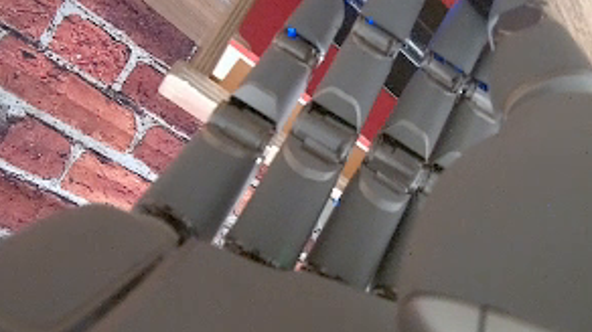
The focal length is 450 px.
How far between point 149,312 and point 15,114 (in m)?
0.672

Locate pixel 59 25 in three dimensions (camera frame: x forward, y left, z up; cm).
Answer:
(64.8, 29.1, 16.7)

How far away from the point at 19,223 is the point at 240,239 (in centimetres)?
65.0

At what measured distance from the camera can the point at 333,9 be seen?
0.140m

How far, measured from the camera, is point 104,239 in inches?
2.94

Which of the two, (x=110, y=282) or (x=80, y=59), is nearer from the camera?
(x=110, y=282)

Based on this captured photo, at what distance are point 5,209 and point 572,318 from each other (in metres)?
0.730

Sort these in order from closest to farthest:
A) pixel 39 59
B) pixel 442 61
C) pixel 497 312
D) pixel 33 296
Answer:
pixel 497 312
pixel 33 296
pixel 442 61
pixel 39 59

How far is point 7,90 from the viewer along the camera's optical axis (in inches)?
25.26

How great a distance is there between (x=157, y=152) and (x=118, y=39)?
0.156m

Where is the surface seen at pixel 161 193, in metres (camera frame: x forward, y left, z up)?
(0.105, 0.027, -0.005)

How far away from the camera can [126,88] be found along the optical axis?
69.8 cm

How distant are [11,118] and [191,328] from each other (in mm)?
676

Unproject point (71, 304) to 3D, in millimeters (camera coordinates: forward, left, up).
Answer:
(65, 28, -16)

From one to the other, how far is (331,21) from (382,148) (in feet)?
0.133

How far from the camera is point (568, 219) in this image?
0.046 meters

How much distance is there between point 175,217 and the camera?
0.337 ft

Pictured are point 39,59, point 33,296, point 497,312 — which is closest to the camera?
point 497,312

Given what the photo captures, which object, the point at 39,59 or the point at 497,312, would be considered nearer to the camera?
the point at 497,312

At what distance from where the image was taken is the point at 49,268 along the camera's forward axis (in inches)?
2.73

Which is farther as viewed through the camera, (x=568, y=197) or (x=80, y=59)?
(x=80, y=59)

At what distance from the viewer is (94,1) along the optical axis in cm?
65.7

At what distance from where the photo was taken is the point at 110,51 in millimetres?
679
